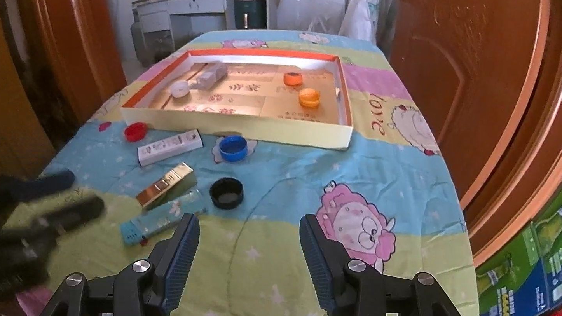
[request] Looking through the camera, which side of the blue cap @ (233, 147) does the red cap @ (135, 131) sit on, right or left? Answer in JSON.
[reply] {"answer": "left"}
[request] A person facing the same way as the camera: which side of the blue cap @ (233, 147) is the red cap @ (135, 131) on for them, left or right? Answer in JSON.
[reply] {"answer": "left"}
